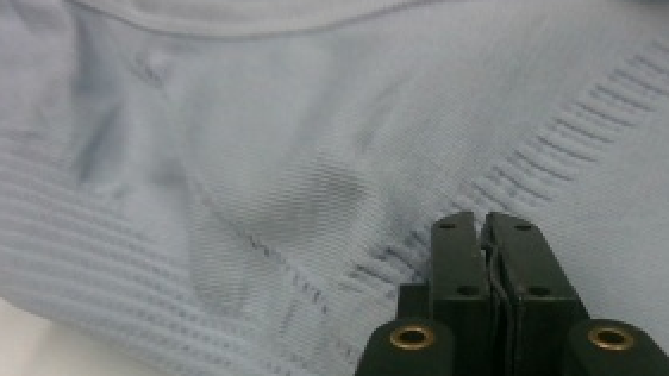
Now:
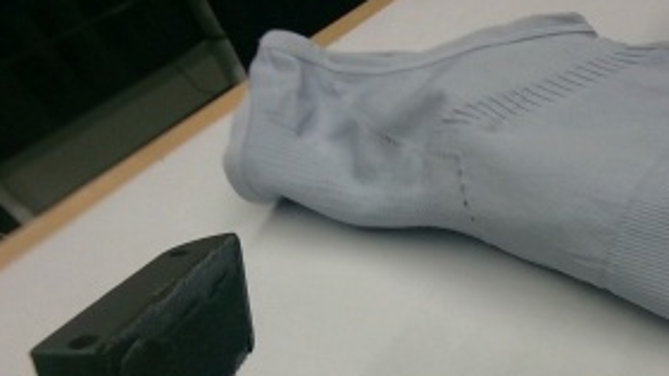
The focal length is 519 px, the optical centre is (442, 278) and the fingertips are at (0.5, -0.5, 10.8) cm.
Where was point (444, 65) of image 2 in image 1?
[355, 37]
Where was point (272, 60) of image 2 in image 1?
[16, 8]
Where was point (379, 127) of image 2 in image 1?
[228, 209]
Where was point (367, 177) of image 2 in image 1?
[223, 313]
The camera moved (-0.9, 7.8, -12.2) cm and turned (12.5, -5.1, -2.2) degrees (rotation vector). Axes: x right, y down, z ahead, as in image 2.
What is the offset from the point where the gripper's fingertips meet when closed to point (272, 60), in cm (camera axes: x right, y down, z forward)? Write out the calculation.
Same point in image 1: (16, 8)
Lens distortion: small
Without the rotation = (16, 8) rotated by (-12.5, 5.1, 2.2) degrees = (125, 138)
Disparity in x = 125 - 272 = -147 px
Pixels from centre = 125 - 442 = -317 px
Depth = (focal length * move right - pixels from centre * move ahead) / disparity = (519 * (-0.9) - (-317) * (-12.2)) / (-147) = (-467.1 - 3867.4) / (-147) = -4334.5 / (-147) = 29.5 cm
Right of the camera ~ -9.8 cm
Down from the camera ~ -12.5 cm
From the fingertips = (right, down, depth) - fingertips = (-9.8, -12.5, 29.5) - (0.5, -0.5, 10.8) = (-10.3, -12.0, 18.7) cm
Is that point where the fingertips would close? no
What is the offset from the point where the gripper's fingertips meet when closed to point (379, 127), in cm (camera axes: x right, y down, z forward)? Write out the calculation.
Same point in image 1: (228, 209)
Lens distortion: small
Without the rotation = (228, 209) rotated by (-12.5, 5.1, 2.2) degrees = (282, 316)
Disparity in y = 316 - 127 = 189 px
Pixels from centre = 316 - 278 = 38 px
Depth = (focal length * move down - pixels from centre * move ahead) / disparity = (519 * 7.8 - 38 * (-12.2)) / 189 = (4048.2 - (-463.6)) / 189 = 4511.8 / 189 = 23.9 cm
Right of the camera = (x - centre x) * depth / focal length = (379 - 442) * 23.9 / 519 = -2.9 cm
Down from the camera = (y - centre y) * depth / focal length = (127 - 278) * 23.9 / 519 = -7.0 cm
From the fingertips = (right, down, depth) - fingertips = (-2.9, -7.0, 23.9) - (0.5, -0.5, 10.8) = (-3.4, -6.5, 13.1) cm
Is that point where the fingertips would close? no
